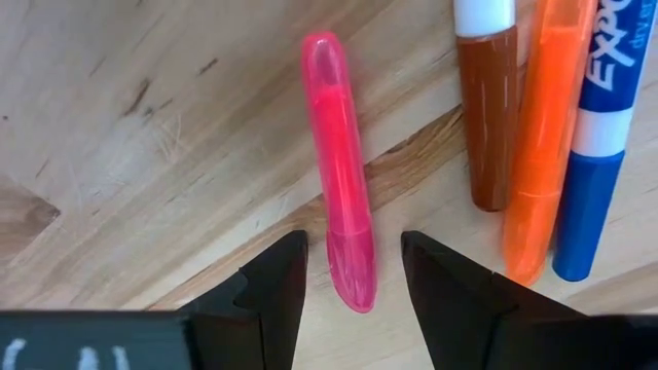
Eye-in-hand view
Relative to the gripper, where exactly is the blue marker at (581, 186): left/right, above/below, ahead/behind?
5.3cm right / 2.7cm up / 1.8cm back
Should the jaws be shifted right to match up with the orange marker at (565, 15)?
yes
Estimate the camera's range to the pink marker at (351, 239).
about 9.3cm
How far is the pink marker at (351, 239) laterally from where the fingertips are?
0.5cm left
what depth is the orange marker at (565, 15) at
about 6.6cm
